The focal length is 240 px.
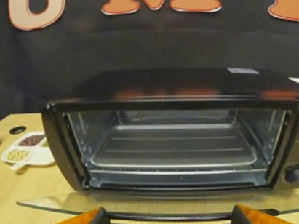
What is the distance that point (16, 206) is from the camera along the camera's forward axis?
0.312m

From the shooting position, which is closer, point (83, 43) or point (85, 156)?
point (85, 156)

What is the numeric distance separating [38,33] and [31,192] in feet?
2.387

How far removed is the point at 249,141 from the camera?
352 mm

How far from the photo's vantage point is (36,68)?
0.880 meters

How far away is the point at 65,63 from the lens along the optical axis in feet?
2.799

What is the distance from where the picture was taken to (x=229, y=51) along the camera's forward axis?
74.8cm

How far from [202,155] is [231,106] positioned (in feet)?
0.376

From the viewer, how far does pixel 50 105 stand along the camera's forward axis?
0.264 meters

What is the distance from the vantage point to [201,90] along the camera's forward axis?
0.902ft

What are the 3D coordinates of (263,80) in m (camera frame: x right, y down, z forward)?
(0.168, -0.056, 0.323)

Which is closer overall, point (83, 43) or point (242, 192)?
point (242, 192)

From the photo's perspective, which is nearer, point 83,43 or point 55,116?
point 55,116

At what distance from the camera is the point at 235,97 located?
249mm

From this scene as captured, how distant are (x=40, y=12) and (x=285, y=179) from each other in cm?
95.9

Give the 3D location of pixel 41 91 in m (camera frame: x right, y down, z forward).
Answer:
(-0.449, -0.105, 0.919)

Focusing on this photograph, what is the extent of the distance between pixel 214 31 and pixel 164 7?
0.620 ft

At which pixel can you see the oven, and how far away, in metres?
(183, 140), 0.381 metres
